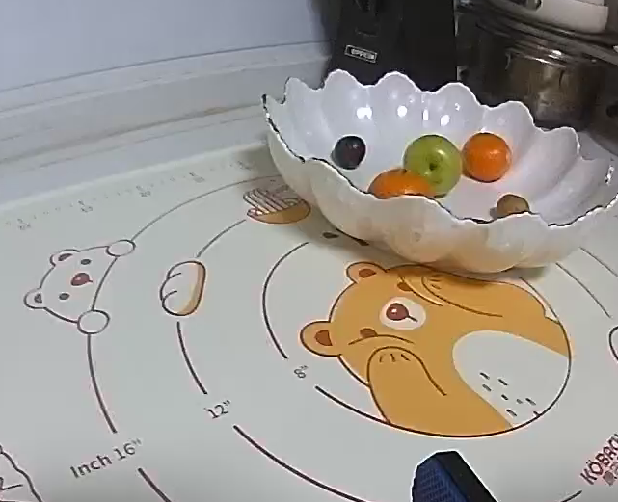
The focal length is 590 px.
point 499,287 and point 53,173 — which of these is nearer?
point 499,287

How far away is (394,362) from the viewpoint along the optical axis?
31.8cm

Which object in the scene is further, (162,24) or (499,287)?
(162,24)

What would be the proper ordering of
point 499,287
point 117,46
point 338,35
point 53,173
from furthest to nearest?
point 338,35 > point 117,46 > point 53,173 > point 499,287

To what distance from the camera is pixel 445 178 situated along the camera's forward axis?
46.0 cm

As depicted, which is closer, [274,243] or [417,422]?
[417,422]

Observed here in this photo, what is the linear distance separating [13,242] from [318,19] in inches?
18.52

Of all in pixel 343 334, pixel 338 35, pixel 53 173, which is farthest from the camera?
pixel 338 35

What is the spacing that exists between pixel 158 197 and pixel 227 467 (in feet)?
0.84

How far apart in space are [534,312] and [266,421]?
20.6cm

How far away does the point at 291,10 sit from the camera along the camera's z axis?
0.65m

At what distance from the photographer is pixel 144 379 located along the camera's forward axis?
28.1 cm

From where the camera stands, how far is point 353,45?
644 millimetres

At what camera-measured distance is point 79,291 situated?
0.33 meters

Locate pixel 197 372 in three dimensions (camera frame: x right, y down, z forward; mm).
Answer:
(-56, 61, 291)

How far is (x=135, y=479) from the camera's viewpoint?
0.23m

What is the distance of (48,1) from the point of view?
0.46m

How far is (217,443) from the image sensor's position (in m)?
0.26

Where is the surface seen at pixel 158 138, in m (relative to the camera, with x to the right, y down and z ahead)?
(-0.141, -0.109, 0.548)

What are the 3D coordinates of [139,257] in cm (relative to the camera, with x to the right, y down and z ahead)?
(-10.9, 0.4, 37.3)

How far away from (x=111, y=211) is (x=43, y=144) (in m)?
0.14

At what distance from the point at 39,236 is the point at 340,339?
219mm

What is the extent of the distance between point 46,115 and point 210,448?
14.64 inches
